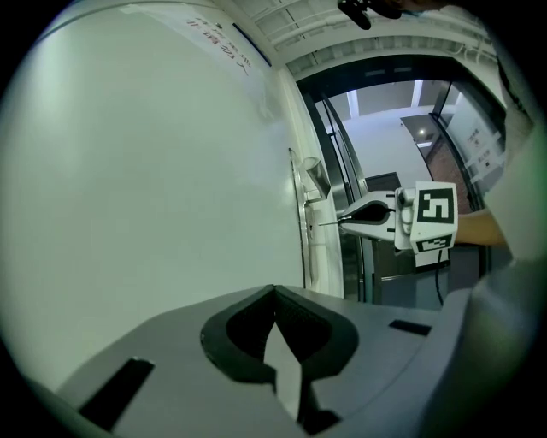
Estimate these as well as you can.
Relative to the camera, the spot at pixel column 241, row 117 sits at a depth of 15.7 cm.
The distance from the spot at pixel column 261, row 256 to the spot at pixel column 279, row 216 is 7.3 cm.
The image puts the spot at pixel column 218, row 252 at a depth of 10.1 cm.
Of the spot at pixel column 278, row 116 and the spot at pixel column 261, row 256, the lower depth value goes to the spot at pixel column 261, row 256.
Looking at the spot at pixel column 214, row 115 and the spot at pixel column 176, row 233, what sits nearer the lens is the spot at pixel column 176, row 233.
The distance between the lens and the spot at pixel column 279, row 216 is 19.7 cm.
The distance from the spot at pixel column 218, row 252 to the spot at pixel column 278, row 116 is 36.0 cm.
